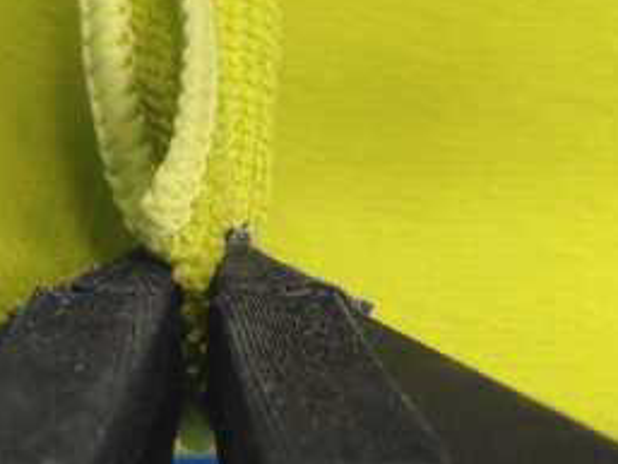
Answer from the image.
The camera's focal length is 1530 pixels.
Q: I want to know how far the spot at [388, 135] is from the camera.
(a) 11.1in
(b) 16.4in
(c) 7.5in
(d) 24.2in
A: c
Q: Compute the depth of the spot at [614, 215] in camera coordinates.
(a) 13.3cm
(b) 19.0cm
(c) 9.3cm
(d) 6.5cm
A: b
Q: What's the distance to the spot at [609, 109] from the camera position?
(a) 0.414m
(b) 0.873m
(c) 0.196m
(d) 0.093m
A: c
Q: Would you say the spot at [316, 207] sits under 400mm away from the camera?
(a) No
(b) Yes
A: b
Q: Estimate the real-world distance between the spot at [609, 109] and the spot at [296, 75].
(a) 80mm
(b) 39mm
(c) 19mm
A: b
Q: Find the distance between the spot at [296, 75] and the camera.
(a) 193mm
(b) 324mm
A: a
